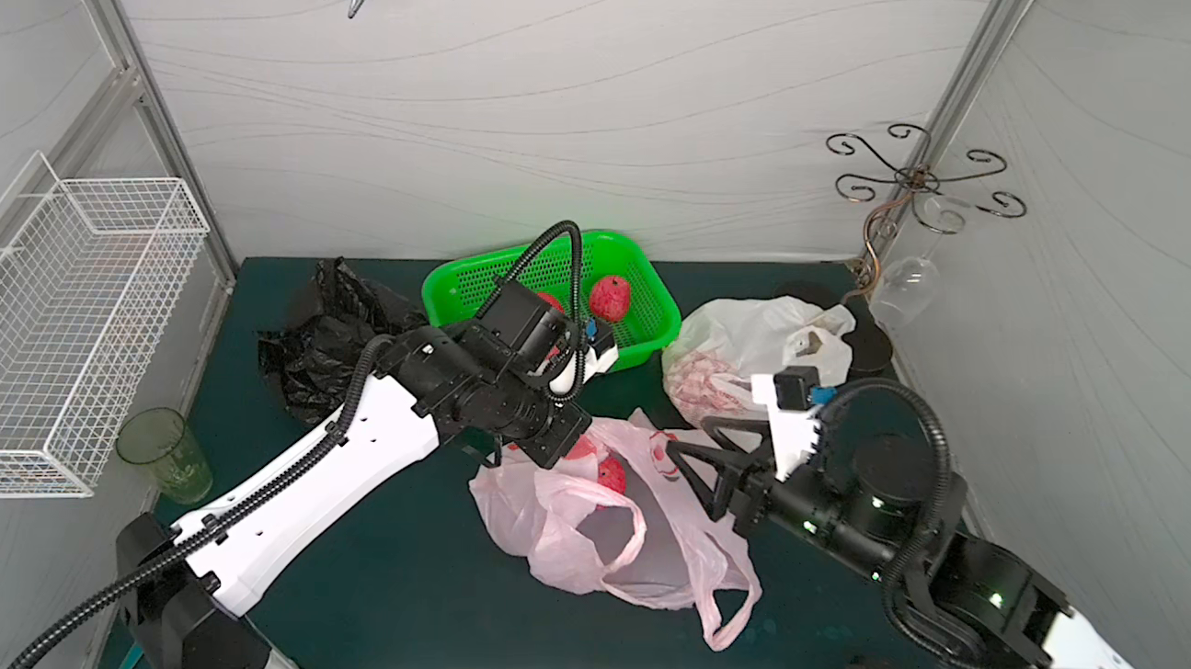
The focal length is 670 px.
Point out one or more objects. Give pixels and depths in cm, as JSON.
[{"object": "black plastic bag", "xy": [339, 324], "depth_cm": 97.6}, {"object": "clear glass on stand", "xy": [910, 280], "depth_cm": 89.2}, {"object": "green translucent cup", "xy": [153, 437], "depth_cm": 85.8}, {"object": "white wire basket", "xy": [20, 361], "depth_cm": 70.4}, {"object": "bronze curled hook stand", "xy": [939, 207], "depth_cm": 83.1}]
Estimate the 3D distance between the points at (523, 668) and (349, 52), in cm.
85.2
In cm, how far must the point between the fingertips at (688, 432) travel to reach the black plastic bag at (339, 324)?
54.7
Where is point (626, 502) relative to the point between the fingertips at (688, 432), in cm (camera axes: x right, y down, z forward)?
-6.3, 6.3, -1.9
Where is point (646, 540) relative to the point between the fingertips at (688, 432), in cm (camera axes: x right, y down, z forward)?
-4.9, 9.1, -4.6
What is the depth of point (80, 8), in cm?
87.3
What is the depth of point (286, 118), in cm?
104.1
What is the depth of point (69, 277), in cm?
77.9
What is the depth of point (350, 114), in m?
1.045
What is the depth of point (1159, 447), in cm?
70.4
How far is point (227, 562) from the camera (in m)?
0.422
